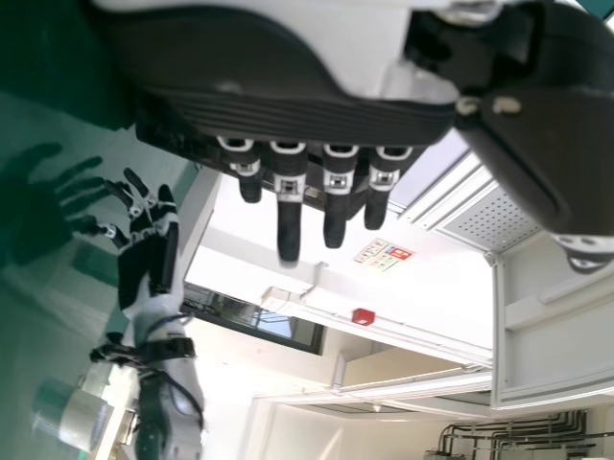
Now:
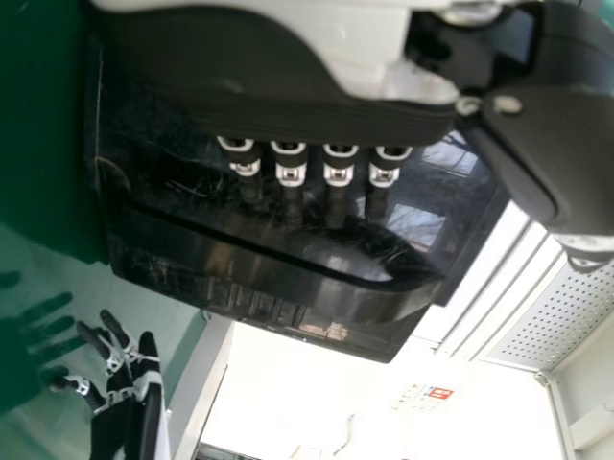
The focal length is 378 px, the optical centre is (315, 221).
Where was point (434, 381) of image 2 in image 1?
[395, 242]
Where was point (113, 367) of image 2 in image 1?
[135, 213]
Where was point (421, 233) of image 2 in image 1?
hidden
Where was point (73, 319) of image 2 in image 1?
[102, 178]
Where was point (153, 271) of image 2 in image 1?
[173, 138]
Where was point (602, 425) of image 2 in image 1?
[532, 312]
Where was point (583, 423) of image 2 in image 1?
[517, 307]
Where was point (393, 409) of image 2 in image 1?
[357, 262]
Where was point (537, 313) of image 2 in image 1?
[494, 200]
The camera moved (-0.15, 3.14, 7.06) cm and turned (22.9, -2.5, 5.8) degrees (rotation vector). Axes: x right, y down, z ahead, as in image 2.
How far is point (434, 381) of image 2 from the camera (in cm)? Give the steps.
Match in image 1: (395, 242)
Lens distortion: too large to triangulate
Depth by eye ≈ 81.6 cm
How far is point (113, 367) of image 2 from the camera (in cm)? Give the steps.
Match in image 1: (135, 213)
Lens distortion: too large to triangulate
Depth by eye ≈ 25.9 cm
